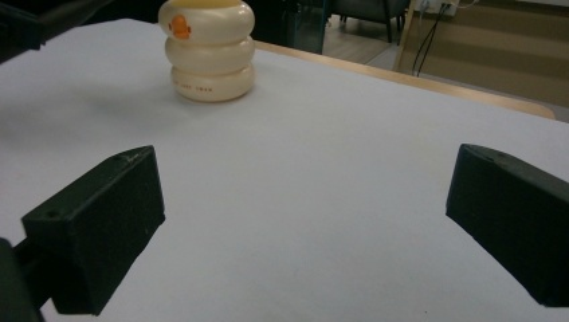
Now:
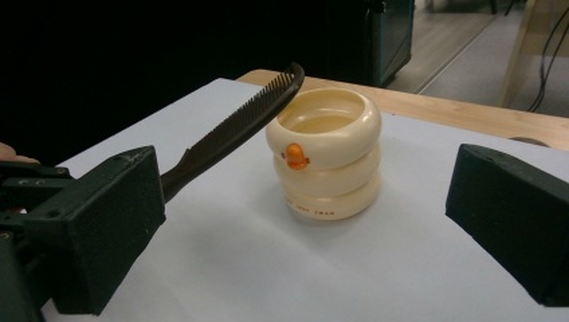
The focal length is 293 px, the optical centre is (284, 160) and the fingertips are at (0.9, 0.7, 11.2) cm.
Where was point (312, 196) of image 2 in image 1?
[194, 74]
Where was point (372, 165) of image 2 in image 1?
[246, 54]
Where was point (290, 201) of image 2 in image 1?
[177, 82]
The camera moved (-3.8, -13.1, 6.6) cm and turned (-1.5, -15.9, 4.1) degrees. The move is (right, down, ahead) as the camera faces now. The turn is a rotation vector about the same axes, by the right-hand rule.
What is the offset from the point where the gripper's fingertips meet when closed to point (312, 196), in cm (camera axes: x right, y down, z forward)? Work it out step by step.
In image 1: (194, 74)
Lens distortion: small
With the camera's turn undone = (194, 74) rotated by (1.5, 15.9, -4.1) degrees = (272, 73)
Shift in y = 73 − 196 = -123 px
Pixels from centre = 73 − 160 = -87 px
Depth = (focal length × move down − pixels from centre × move ahead) / shift = (293 × (-13.1) − (-87) × 6.6) / (-123) = (-3838.3 − (-574.2)) / (-123) = -3264.1 / (-123) = 26.5 cm
Right of the camera = (x − centre x) × depth / focal length = (312 − 284) × 26.5 / 293 = 2.5 cm
Down from the camera = (y − centre y) × depth / focal length = (196 − 160) × 26.5 / 293 = 3.3 cm
From the fingertips = (right, down, depth) − fingertips = (2.5, 3.3, 26.5) − (0.9, 0.7, 11.2) = (1.6, 2.6, 15.3) cm
Between the fingers? no
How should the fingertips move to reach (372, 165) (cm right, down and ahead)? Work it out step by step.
In image 1: (246, 54)
Lens distortion: small
With the camera's turn undone = (246, 54) rotated by (1.5, 15.9, -4.1) degrees = (320, 45)
Shift in y = 45 − 165 = -120 px
Pixels from centre = 45 − 160 = -115 px
Depth = (focal length × move down − pixels from centre × move ahead) / shift = (293 × (-13.1) − (-115) × 6.6) / (-120) = (-3838.3 − (-759)) / (-120) = -3079.3 / (-120) = 25.7 cm
Right of the camera = (x − centre x) × depth / focal length = (372 − 284) × 25.7 / 293 = 7.7 cm
Down from the camera = (y − centre y) × depth / focal length = (165 − 160) × 25.7 / 293 = 0.4 cm
From the fingertips = (right, down, depth) − fingertips = (7.7, 0.4, 25.7) − (0.9, 0.7, 11.2) = (6.8, -0.3, 14.5) cm
Between the fingers? no
